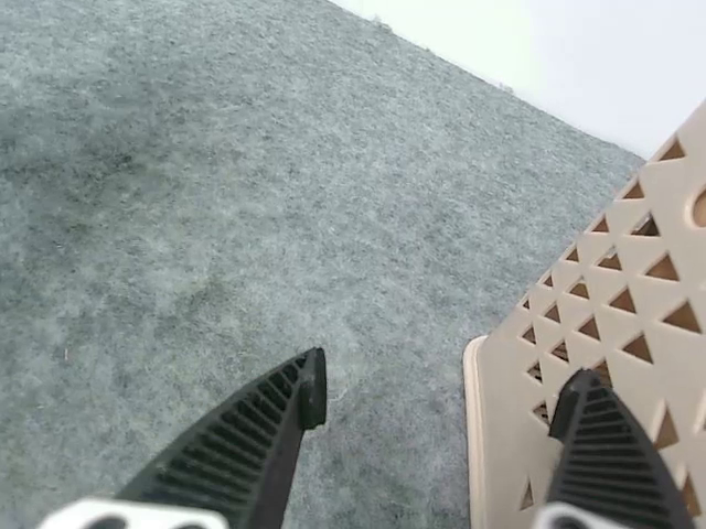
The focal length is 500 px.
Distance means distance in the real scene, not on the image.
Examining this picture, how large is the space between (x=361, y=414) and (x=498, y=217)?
0.132 m

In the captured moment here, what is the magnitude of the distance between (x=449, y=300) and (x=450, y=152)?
97mm

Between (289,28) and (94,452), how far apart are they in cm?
25.3

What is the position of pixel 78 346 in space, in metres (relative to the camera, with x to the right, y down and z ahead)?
(-0.095, 0.030, 0.177)

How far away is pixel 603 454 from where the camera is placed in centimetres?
9.1

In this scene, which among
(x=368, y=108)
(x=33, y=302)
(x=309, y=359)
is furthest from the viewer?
(x=368, y=108)

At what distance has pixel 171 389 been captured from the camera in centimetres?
17.6

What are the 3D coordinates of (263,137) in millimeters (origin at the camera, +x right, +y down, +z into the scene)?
(-42, -62, 249)

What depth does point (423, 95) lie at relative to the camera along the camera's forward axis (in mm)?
302

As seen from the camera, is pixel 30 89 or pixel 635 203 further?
pixel 30 89

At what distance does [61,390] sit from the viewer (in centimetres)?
16.8

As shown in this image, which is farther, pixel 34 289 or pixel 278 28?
pixel 278 28

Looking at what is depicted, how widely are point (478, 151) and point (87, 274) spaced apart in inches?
8.23

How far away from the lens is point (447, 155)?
0.910ft

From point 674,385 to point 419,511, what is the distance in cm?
9.8

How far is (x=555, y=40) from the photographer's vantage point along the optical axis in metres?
0.304

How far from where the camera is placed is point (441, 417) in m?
0.192

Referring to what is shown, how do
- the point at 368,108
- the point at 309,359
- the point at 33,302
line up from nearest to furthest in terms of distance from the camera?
the point at 309,359 → the point at 33,302 → the point at 368,108

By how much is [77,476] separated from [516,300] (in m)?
0.187

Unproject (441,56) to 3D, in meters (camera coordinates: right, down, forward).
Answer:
(0.062, -0.136, 0.331)

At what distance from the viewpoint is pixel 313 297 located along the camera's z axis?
0.207 m

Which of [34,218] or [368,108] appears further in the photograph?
[368,108]

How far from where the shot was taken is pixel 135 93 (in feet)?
0.805
